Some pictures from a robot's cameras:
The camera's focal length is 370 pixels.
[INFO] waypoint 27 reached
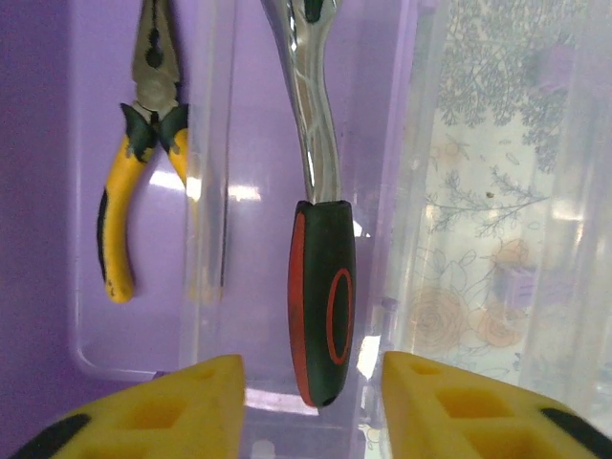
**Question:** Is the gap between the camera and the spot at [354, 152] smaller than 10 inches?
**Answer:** yes

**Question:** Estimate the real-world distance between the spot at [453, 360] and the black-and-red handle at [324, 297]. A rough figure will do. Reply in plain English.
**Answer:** Estimated: 6 inches.

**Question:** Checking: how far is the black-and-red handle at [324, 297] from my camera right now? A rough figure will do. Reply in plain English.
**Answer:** Looks like 4 inches.

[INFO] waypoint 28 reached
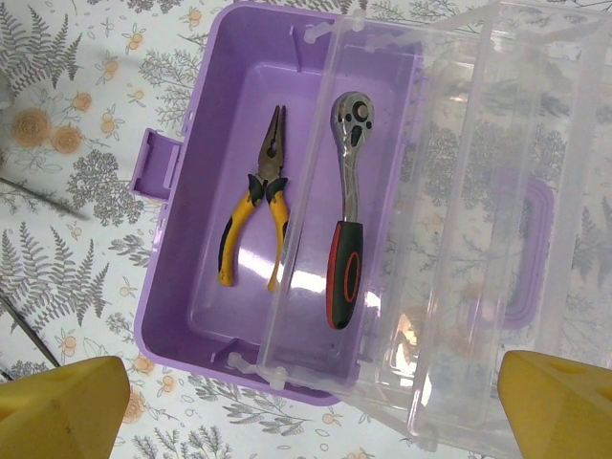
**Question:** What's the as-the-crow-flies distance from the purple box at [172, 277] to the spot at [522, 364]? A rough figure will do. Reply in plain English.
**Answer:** Around 10 inches, point to point.

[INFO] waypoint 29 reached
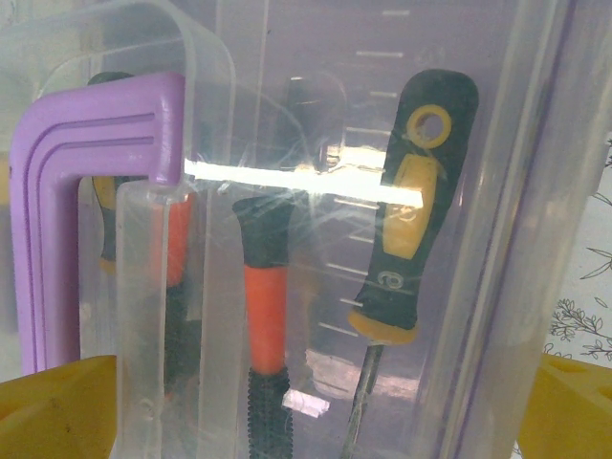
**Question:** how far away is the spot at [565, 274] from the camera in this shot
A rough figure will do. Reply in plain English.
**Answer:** 6 inches or so.

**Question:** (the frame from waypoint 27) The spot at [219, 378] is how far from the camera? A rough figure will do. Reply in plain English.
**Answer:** It's about 3 inches away.

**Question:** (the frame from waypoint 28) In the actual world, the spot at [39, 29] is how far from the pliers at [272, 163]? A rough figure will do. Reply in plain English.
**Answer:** About 11 inches apart.

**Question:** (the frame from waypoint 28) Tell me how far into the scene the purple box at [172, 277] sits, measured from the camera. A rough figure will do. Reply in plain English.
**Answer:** Depth: 11 inches.

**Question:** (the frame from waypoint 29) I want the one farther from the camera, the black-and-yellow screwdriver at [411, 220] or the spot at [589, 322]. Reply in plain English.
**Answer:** The spot at [589, 322], I'd say.

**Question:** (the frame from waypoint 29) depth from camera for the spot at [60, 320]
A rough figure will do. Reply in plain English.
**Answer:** It's about 4 inches away.

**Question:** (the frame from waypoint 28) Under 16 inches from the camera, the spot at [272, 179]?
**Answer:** yes

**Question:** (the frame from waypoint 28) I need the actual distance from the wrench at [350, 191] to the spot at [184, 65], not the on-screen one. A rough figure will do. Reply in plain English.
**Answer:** Estimated: 9 inches.

